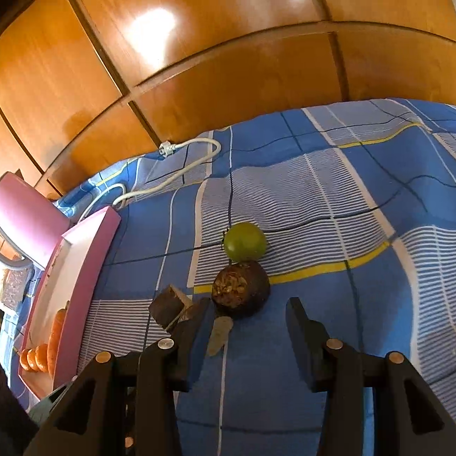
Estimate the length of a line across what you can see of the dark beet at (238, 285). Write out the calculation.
Actual span ~ 3.8 cm
Opposite edges: (227, 266), (254, 312)
Span in pixels = sqrt((254 - 227)**2 + (312 - 266)**2) = 53 px
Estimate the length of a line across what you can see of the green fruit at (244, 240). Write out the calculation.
Actual span ~ 3.2 cm
Opposite edges: (224, 243), (265, 239)
Span in pixels = sqrt((265 - 224)**2 + (243 - 239)**2) = 41 px
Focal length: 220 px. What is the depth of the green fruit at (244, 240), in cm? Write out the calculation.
Depth = focal length * actual span / span in pixels = 220 * 3.2 / 41 = 17.2 cm
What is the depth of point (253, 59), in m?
0.266
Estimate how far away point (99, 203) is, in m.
0.386
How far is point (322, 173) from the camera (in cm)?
20.9
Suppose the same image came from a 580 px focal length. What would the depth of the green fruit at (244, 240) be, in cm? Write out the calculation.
Depth = focal length * actual span / span in pixels = 580 * 3.2 / 41 = 45.3 cm
